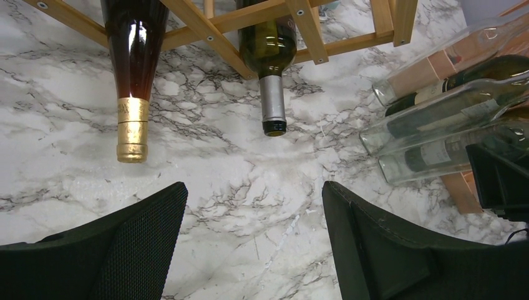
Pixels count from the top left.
1. Turn the photo upside down with a half-turn. Is the dark bottle seen at (504, 67) then to the left or right of the wine bottle seen at (135, 18)?
left
2. Scanning the photo bottom row first and moving up, which gets encountered earlier, the dark bottle seen at (504, 67) or the wine bottle seen at (135, 18)?
the dark bottle
3. Taking the dark bottle seen at (504, 67) as zero, is the gripper's sideways error toward the camera's left or right?
left
4. If a tag for the gripper must sit beside it facing away from the wine bottle seen at (135, 18), should it go on the gripper's right or left side?
right
